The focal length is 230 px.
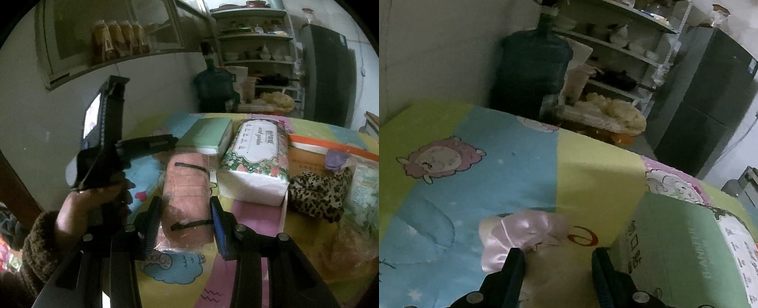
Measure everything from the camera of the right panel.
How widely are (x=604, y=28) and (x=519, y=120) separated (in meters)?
1.739

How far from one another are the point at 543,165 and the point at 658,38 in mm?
2053

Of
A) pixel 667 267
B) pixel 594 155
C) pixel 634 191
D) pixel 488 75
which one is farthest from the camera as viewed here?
pixel 488 75

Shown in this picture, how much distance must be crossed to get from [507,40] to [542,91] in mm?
241

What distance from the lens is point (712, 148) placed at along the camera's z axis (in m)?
1.888

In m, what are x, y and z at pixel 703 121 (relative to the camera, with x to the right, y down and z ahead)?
(1.157, -0.331, 1.715)

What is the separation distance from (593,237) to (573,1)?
78.57 inches

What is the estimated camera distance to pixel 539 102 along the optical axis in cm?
83.7

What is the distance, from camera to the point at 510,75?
79.2 centimetres

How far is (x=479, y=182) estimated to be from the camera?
194 millimetres

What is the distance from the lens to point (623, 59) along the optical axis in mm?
1882

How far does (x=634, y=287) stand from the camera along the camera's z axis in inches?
3.08

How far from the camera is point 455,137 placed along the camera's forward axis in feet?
0.799

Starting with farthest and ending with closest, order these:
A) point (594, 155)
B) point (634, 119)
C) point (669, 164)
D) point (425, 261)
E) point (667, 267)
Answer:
point (669, 164) → point (634, 119) → point (594, 155) → point (425, 261) → point (667, 267)

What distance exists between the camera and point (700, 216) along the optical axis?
13.5cm

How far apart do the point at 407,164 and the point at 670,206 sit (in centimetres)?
23.2

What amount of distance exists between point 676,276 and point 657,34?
2.156 metres

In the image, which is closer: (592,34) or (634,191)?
(634,191)

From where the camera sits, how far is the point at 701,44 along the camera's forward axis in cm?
144.2

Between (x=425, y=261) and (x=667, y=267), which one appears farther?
(x=425, y=261)

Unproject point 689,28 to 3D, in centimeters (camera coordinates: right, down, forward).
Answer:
(111.2, -122.7, 168.0)

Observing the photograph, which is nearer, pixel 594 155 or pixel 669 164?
pixel 594 155

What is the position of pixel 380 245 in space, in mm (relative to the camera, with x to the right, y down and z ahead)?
(-134, 58, 110)
